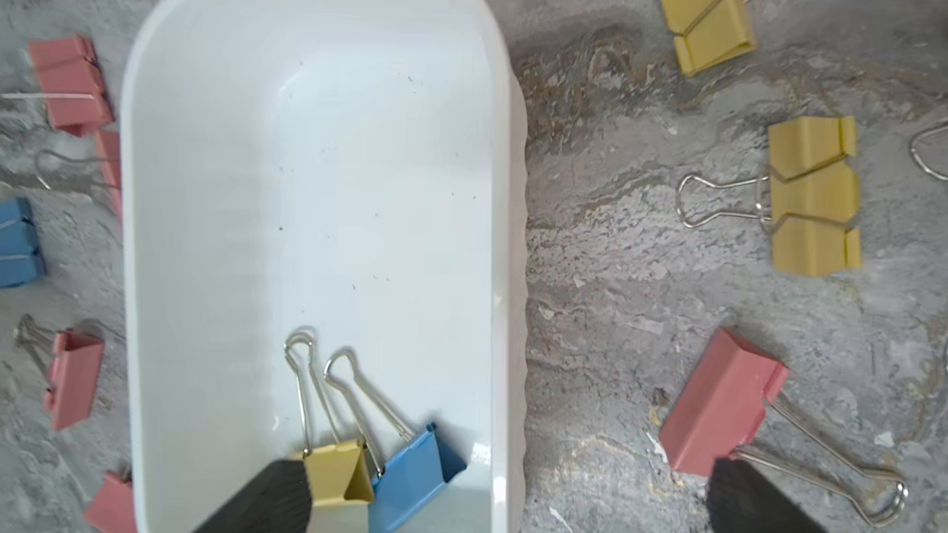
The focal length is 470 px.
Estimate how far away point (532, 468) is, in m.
0.21
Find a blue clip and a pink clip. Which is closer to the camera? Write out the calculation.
Blue clip: at (425, 465), depth: about 21.1 cm
Pink clip: at (716, 416), depth: about 17.2 cm
Comparison: 17.2 < 21.1
Closer: pink clip
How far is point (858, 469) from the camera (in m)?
0.17
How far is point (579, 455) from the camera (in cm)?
20.4
